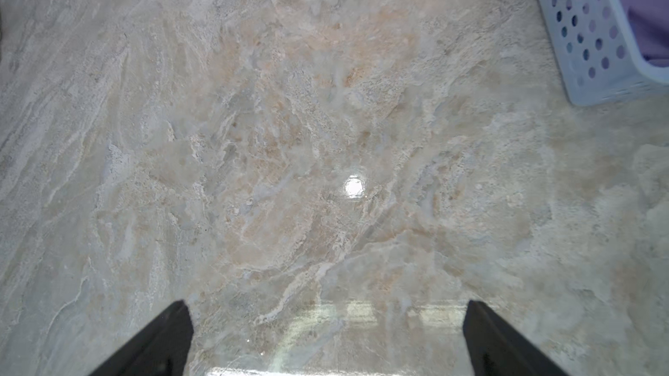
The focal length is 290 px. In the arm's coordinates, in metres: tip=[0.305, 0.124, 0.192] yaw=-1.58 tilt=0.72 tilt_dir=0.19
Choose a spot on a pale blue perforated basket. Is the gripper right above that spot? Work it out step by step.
Pale blue perforated basket: at (607, 71)
Spot straight below the gripper: (369, 259)
Error right in the image ≈ 0.181 m
Error up in the image ≈ 0.133 m
Image right, in the arm's axes = (cos(yaw), sin(yaw)) = (cos(-1.58), sin(-1.58)) = (-0.009, -1.000)
Image up, in the arm's axes = (-sin(yaw), cos(yaw)) = (1.000, -0.009)
Move = error right · image right + error up · image up = 0.181 · (-0.009, -1.000) + 0.133 · (1.000, -0.009) = (0.131, -0.182) m
New position = tip + move = (0.305, 0.124) + (0.131, -0.182) = (0.436, -0.058) m
Length of the move = √(0.131² + (-0.182)²) = 0.224 m
Lined up (within 0.02 m)? 0.224 ≥ 0.02, so no
